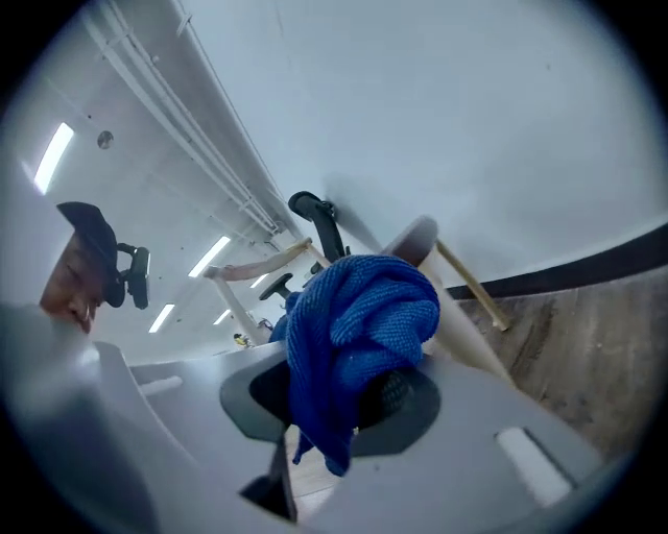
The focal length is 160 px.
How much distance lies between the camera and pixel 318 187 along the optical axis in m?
1.026

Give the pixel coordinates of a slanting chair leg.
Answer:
(492, 360)

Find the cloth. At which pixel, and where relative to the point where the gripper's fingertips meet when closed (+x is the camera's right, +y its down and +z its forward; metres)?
(355, 323), offset (0.017, -0.026, -0.034)

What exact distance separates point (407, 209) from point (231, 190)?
279.8 centimetres

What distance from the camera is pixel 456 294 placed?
25.13 inches

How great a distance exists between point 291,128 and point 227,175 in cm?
187.1

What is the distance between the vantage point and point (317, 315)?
0.074m

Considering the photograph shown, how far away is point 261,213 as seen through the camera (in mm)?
3336

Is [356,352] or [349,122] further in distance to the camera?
[349,122]

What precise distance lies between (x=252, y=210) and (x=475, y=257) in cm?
367.4

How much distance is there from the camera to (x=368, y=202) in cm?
72.5

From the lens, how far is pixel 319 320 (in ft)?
0.243

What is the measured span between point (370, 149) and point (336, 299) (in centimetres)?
56.9

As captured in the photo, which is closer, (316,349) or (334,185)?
(316,349)

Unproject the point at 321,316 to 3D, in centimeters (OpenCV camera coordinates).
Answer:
(-0.6, 2.5, 7.5)

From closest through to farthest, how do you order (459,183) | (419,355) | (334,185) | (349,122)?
(419,355) < (459,183) < (349,122) < (334,185)

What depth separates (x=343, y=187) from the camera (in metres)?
0.787

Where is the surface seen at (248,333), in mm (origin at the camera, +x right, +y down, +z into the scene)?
(-172, 137, 284)

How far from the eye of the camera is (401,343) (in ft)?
0.223
